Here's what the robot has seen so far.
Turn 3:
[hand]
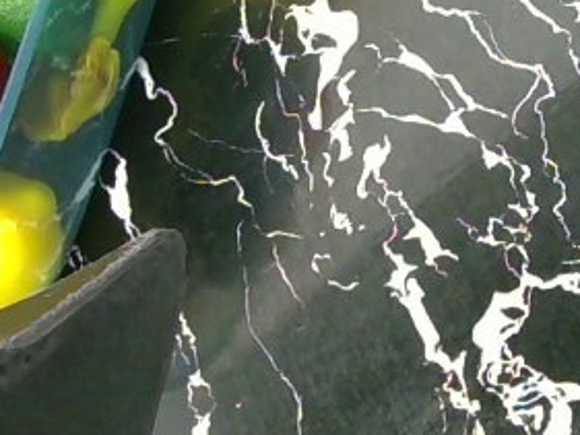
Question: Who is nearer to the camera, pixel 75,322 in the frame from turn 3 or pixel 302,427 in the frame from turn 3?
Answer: pixel 75,322 in the frame from turn 3

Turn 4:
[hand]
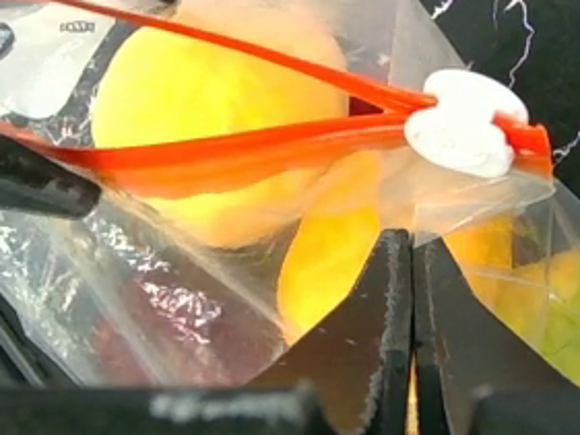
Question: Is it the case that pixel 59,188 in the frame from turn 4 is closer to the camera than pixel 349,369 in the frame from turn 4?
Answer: no

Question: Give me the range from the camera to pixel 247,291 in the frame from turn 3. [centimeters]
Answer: 32.8cm

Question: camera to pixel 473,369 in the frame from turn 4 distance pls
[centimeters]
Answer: 8.4cm

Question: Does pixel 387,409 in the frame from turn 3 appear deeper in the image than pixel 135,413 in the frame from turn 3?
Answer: yes

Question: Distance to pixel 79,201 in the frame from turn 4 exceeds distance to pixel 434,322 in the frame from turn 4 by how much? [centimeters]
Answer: 4.5cm

